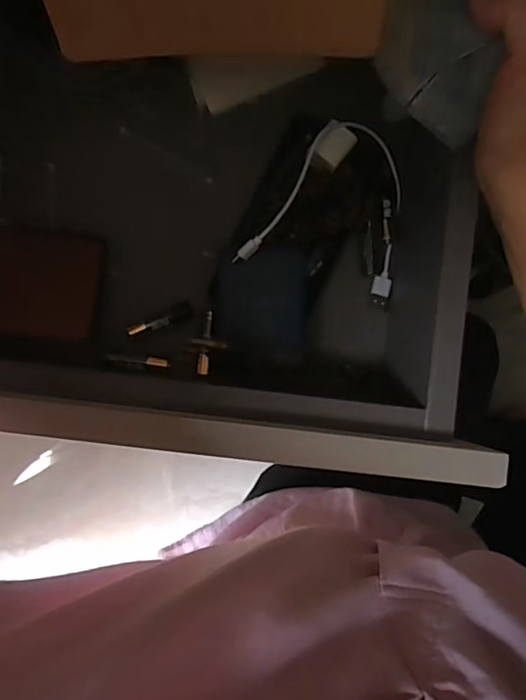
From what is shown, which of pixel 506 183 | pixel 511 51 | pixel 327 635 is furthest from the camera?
pixel 506 183

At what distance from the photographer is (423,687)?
19.0 cm

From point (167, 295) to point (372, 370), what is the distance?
16.1 cm

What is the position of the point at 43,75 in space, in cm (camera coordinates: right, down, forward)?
(-16.1, -20.1, 38.7)

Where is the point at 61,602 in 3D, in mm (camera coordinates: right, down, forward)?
(-70, 87, 183)

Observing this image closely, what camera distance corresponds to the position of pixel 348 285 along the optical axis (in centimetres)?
39.6

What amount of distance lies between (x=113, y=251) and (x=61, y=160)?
3.11 inches

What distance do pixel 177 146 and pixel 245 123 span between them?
5.5 centimetres

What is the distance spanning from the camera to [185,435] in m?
0.295

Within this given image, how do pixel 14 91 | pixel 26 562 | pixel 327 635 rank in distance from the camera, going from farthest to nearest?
1. pixel 26 562
2. pixel 14 91
3. pixel 327 635

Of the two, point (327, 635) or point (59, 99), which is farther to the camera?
point (59, 99)

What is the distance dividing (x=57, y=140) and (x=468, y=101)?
28.8cm

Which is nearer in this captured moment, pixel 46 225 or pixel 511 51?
pixel 511 51

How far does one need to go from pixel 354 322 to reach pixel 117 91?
250 mm

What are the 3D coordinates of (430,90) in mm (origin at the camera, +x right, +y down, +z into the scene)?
(93, -144, 292)

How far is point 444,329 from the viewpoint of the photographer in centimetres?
30.3

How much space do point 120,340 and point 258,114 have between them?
0.660 ft

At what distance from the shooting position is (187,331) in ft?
1.276

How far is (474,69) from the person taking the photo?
277 millimetres

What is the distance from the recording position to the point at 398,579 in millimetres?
241

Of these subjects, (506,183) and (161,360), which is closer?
(506,183)

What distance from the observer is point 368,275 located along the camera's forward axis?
398 mm

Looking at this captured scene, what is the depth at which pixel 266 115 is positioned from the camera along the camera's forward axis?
40.3 cm
